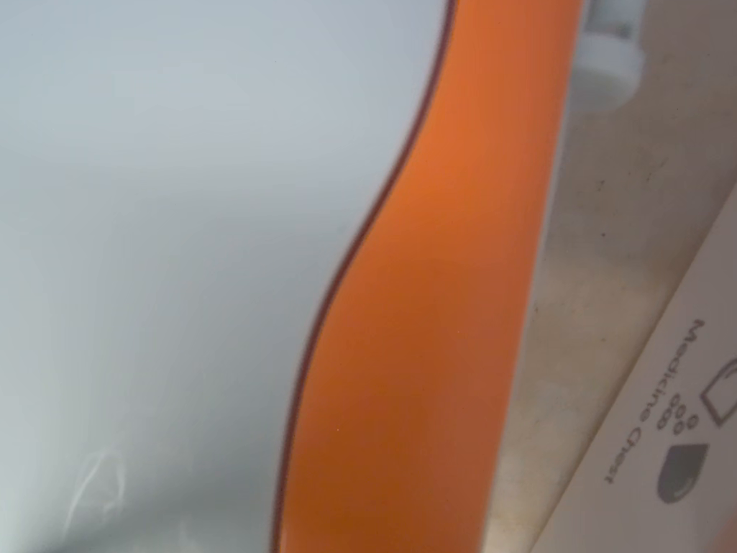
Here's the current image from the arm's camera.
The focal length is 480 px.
[request] For this image, determine the depth of the spot at 185,53.
[A] 23.8 cm [B] 12.2 cm [C] 6.3 cm
[reply] [C]
[request] If I'm looking through this camera, how far away is the spot at 333,194?
[A] 6.4 cm [B] 13.9 cm
[reply] [A]
[request] Estimate the depth separation of the spot at 656,418 relative to the spot at 164,533.
[A] 14.1 cm [B] 8.2 cm
[reply] [A]
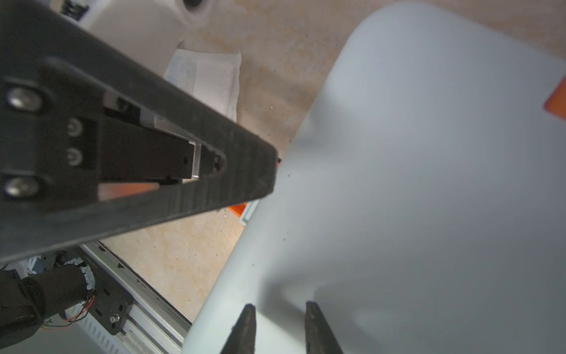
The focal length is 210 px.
[request] For this image, determine the depth of the spot at 511,267.
[A] 7.3 cm [B] 13.8 cm
[reply] [A]
[request] If I'm looking through this camera, how far away is the spot at 356,153?
[A] 8.7 cm [B] 13.9 cm [C] 36.1 cm [D] 22.4 cm
[reply] [A]
